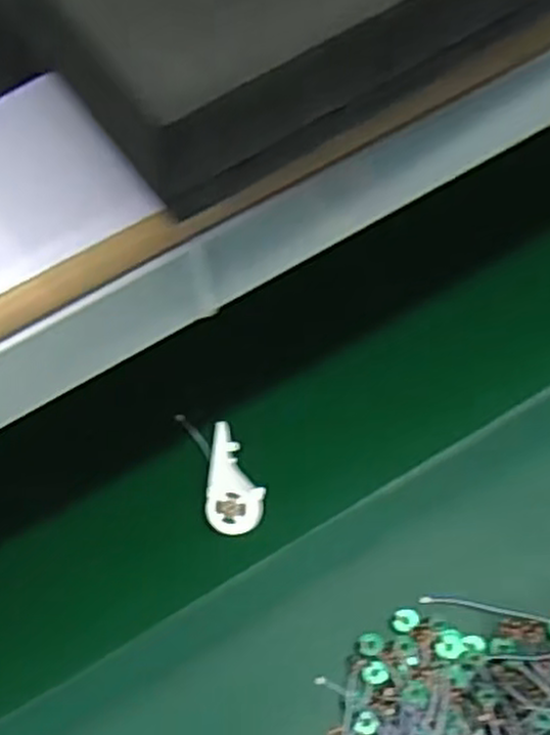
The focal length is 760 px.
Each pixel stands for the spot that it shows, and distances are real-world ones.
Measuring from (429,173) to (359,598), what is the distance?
1.309ft

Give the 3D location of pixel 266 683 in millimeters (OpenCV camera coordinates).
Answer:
(-6, 251, 574)

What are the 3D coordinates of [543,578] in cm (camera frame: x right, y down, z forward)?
(22.8, 18.5, 66.3)

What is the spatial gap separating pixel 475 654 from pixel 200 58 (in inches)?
21.58

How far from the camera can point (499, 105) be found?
0.317 meters

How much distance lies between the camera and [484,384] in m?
0.882

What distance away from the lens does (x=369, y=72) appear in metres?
0.202

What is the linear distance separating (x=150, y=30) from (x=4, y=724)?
1.822ft

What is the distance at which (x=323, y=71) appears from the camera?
0.191 m

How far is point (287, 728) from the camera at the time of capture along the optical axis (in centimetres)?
56.2

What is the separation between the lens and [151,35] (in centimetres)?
17.5

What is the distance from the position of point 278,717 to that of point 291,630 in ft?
0.227

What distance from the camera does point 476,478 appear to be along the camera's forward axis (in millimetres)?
693

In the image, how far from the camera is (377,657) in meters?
0.597

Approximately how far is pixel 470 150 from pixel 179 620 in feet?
1.345

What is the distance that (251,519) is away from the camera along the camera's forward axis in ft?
2.186

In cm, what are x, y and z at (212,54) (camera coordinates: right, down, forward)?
(-1.4, -6.3, 17.6)
